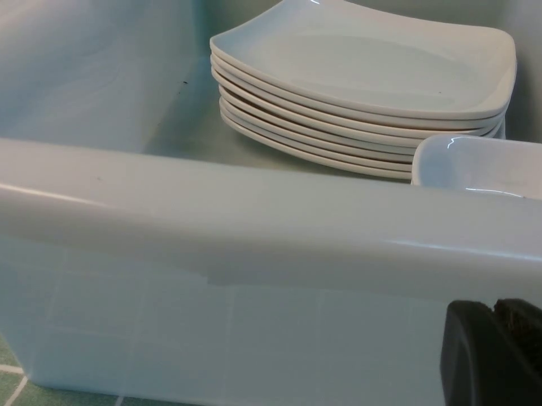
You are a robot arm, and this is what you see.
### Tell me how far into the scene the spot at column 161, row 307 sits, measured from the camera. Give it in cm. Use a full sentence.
Relative to the camera, the spot at column 161, row 307 sits at a depth of 18.3 cm.

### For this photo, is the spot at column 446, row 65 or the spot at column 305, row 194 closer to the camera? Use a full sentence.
Of the spot at column 446, row 65 and the spot at column 305, row 194, the shallower in depth is the spot at column 305, row 194.

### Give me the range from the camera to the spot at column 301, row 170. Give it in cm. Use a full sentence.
From the lens, the spot at column 301, row 170 is about 41.5 cm away.

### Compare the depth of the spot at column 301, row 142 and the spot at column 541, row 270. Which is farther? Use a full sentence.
Of the spot at column 301, row 142 and the spot at column 541, row 270, the more distant from the viewpoint is the spot at column 301, row 142.

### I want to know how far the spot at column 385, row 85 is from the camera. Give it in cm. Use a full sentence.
From the viewpoint of this photo, the spot at column 385, row 85 is 41.7 cm away.

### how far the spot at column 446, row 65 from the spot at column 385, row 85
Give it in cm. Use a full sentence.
The 3D distance between the spot at column 446, row 65 and the spot at column 385, row 85 comes to 8.7 cm.

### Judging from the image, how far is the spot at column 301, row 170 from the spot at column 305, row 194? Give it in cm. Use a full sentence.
Measured point to point, the spot at column 301, row 170 and the spot at column 305, row 194 are 28.2 cm apart.

